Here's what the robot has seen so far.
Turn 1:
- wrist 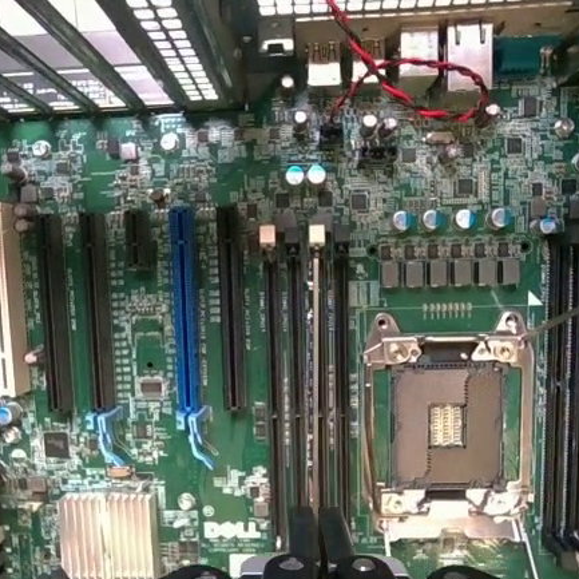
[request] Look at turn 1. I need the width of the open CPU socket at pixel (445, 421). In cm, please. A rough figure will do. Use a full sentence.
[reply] To grasp the open CPU socket at pixel (445, 421), the gripper must open about 8 centimetres.
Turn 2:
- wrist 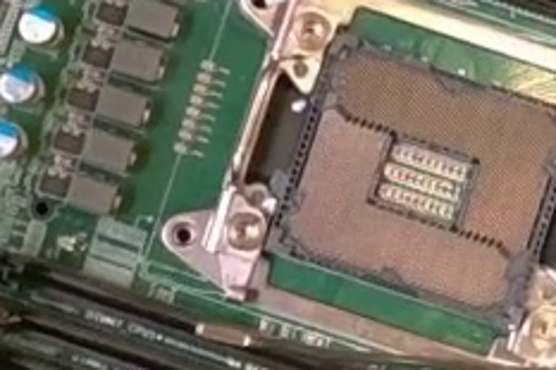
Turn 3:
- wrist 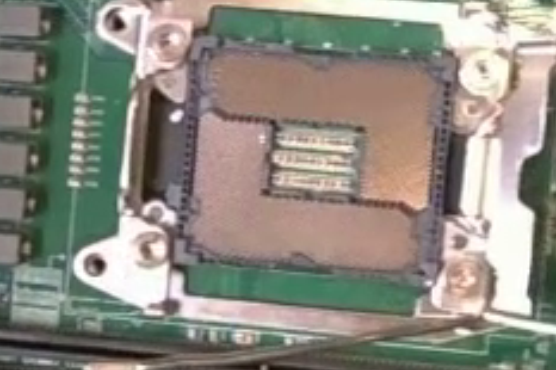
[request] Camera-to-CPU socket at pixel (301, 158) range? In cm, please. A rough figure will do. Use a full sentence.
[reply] The distance between the camera and the CPU socket at pixel (301, 158) comes out to 21 centimetres.
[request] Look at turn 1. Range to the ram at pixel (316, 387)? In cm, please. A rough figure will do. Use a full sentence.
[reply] The distance from the camera to the ram at pixel (316, 387) is 24 centimetres.
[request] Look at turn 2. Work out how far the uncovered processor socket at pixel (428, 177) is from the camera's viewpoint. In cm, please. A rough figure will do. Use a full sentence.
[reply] The distance from the camera to the uncovered processor socket at pixel (428, 177) is 21 centimetres.
